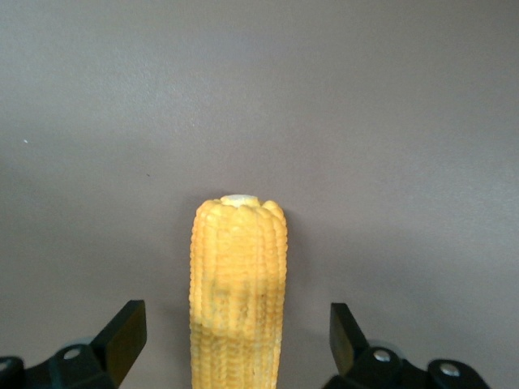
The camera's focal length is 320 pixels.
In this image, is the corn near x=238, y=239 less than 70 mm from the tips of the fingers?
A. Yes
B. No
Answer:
A. Yes
